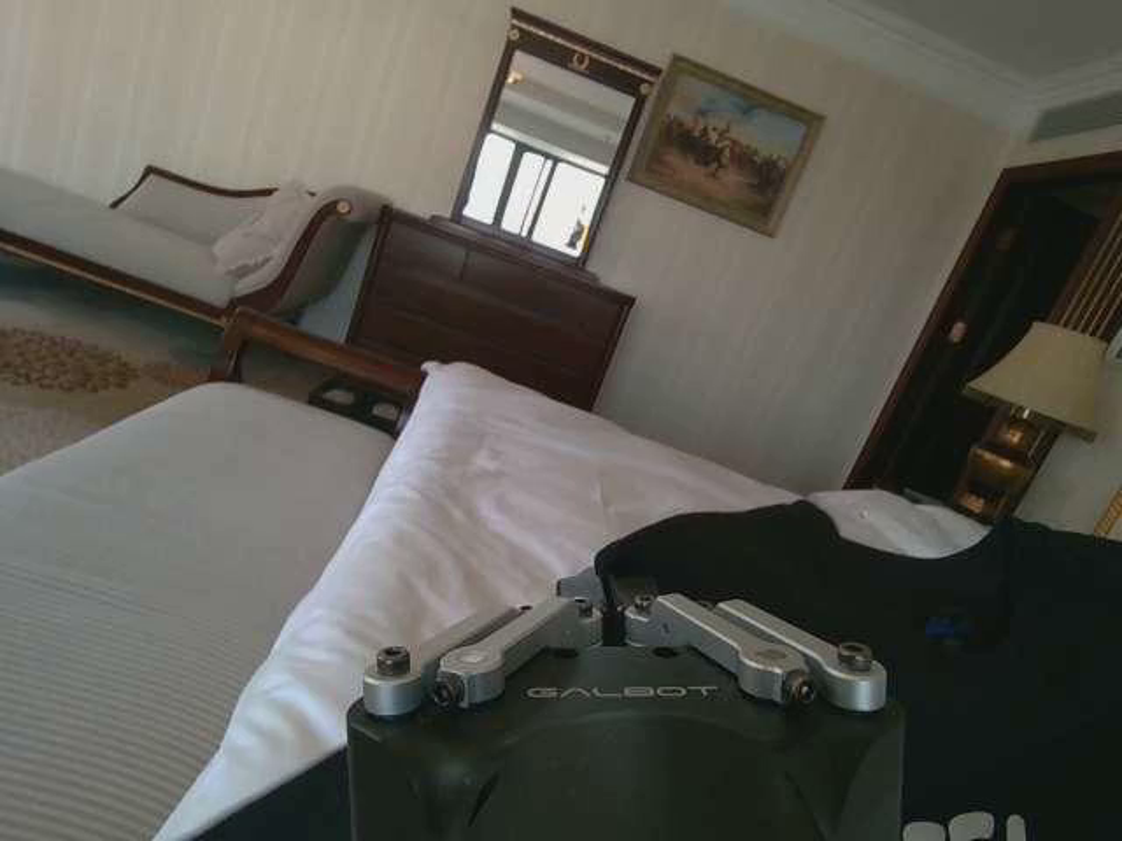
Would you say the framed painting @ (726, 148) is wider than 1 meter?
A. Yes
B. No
B. No
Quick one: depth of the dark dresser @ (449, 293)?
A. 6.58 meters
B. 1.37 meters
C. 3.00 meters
C. 3.00 meters
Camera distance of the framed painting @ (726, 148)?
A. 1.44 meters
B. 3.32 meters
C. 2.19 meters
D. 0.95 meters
B. 3.32 meters
